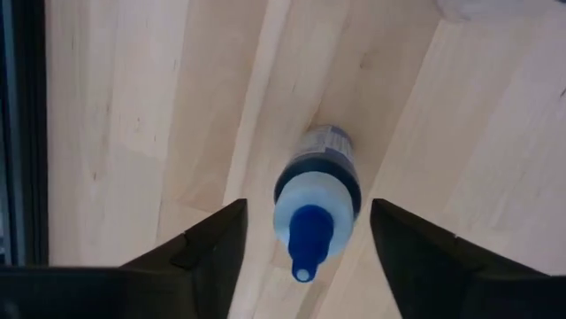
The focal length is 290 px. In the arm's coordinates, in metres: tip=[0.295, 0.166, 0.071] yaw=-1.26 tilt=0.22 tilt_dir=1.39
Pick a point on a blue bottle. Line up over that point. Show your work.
Blue bottle: at (317, 186)
Where the gripper would land: (312, 212)
Offset right in the picture ~ 0.003 m
Offset up in the picture ~ 0.016 m
Picture right, in the arm's axes = (cos(yaw), sin(yaw)) = (cos(-1.26), sin(-1.26)) = (0.306, -0.952)
Picture up, in the arm's axes = (-sin(yaw), cos(yaw)) = (0.952, 0.306)
Move = offset right * picture right + offset up * picture up = 0.003 * (0.306, -0.952) + 0.016 * (0.952, 0.306) = (0.016, 0.002) m
Goal = tip + move = (0.295, 0.166) + (0.016, 0.002) = (0.311, 0.168) m
Distance to move = sqrt(0.016**2 + 0.002**2) = 0.016 m
Already lined up (within 0.02 m)? 0.016 < 0.02, so yes
